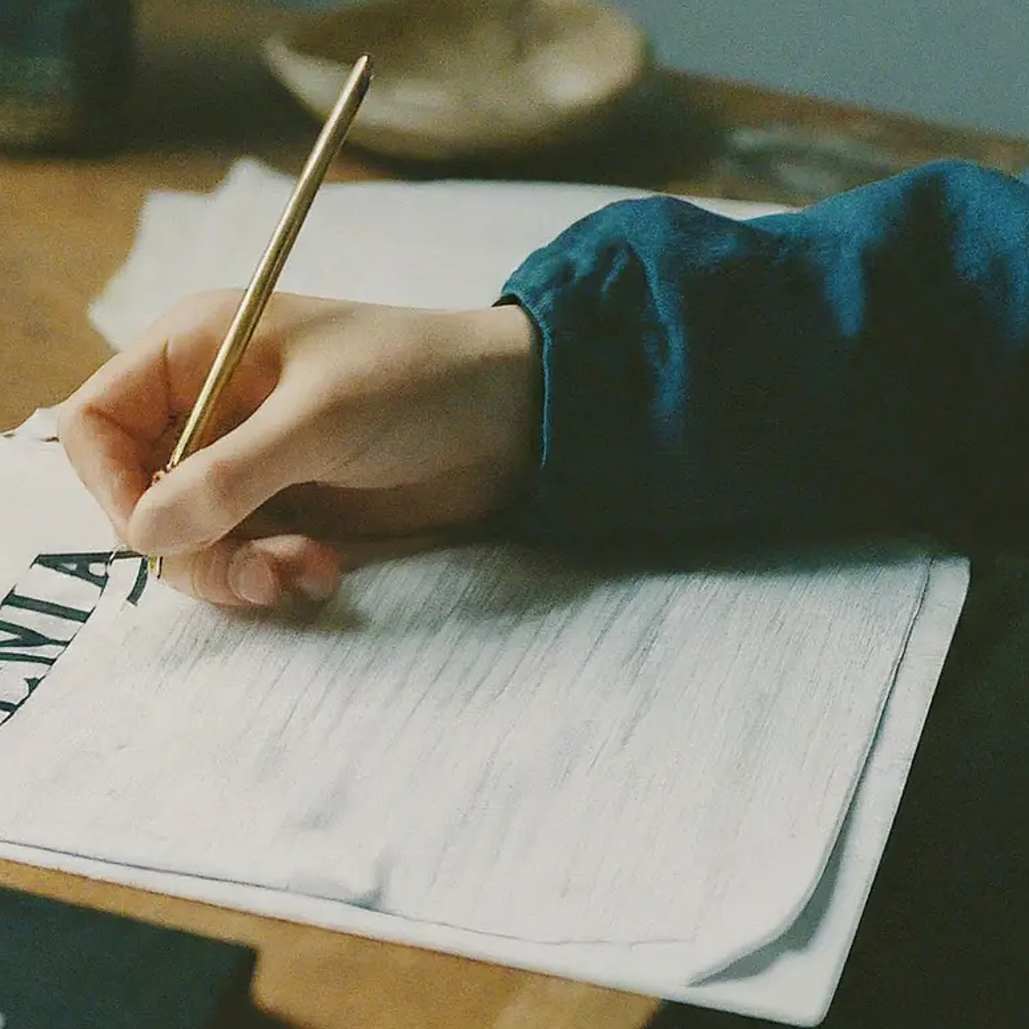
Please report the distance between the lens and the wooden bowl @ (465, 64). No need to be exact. 100 cm
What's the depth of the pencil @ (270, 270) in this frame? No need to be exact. 66 cm
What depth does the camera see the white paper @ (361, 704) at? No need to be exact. 61 cm
